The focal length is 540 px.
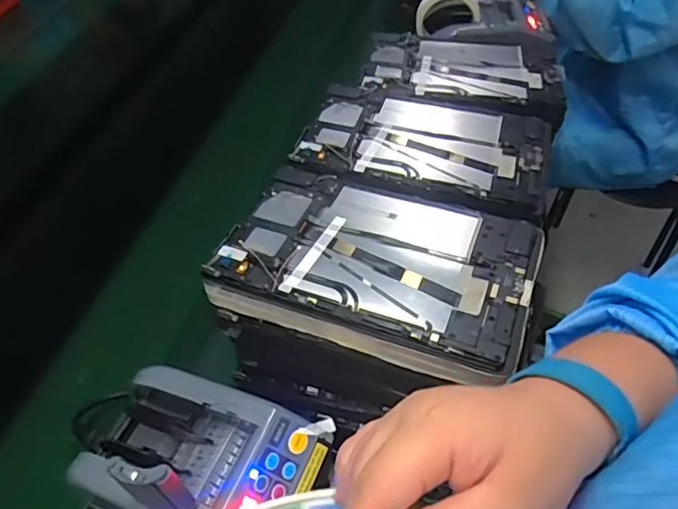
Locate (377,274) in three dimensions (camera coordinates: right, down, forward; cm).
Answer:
(3.0, 1.5, 41.8)

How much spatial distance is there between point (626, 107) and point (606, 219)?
0.662 metres

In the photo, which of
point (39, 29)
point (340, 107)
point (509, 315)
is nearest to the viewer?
point (509, 315)

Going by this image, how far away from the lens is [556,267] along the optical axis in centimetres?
168.9

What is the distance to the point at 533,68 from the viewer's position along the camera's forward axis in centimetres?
66.4

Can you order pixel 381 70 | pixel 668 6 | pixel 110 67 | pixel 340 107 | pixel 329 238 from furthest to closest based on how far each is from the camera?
pixel 110 67 > pixel 668 6 > pixel 381 70 > pixel 340 107 > pixel 329 238

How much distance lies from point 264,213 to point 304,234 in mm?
45

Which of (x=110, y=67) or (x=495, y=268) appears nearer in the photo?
(x=495, y=268)

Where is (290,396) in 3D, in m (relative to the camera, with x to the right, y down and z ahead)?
(-0.043, 0.126, 0.479)

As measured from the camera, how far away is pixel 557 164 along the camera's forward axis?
3.827 ft

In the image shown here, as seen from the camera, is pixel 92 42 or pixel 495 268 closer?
pixel 495 268

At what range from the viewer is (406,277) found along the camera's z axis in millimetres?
418

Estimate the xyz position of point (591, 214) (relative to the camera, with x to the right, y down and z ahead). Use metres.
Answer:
(0.774, -0.122, 1.648)

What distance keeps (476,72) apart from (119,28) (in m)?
1.176

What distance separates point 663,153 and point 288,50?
0.786m

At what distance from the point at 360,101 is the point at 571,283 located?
127.8cm

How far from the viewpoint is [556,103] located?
616 mm

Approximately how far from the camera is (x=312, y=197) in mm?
485

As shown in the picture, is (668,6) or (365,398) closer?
(365,398)

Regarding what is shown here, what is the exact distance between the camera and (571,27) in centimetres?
90.8

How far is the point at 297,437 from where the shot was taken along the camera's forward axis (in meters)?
0.402

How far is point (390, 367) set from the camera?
0.399m

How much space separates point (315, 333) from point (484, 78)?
420mm
